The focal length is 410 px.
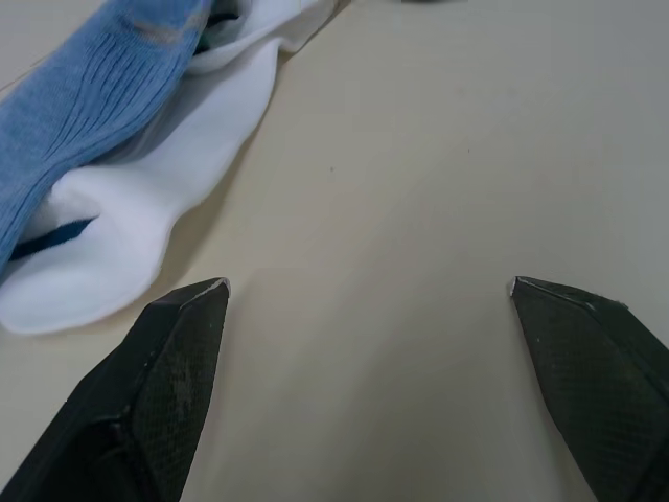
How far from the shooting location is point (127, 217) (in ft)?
0.386

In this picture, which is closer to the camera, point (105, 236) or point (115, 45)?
point (105, 236)

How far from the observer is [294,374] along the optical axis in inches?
3.93

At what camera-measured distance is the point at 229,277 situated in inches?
4.68

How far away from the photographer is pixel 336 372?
0.098 m

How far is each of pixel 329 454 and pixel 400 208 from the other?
0.068 metres

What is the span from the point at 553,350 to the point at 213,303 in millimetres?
71

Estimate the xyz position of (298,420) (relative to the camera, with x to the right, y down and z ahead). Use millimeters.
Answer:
(-8, 39, 93)

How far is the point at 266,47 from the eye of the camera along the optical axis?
16.9 cm

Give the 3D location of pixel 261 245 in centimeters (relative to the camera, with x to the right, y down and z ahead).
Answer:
(-2.1, -0.1, 12.3)

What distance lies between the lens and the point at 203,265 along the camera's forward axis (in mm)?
123

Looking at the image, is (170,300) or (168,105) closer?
(170,300)

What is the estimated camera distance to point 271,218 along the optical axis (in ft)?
0.420

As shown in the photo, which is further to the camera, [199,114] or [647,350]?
[199,114]

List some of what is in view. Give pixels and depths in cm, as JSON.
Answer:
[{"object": "soft white sock", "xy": [158, 220], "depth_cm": 11.5}]

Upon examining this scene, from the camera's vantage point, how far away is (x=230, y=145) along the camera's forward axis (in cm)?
14.5

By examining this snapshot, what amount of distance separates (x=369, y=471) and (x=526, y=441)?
0.033 m

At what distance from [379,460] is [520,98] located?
118mm
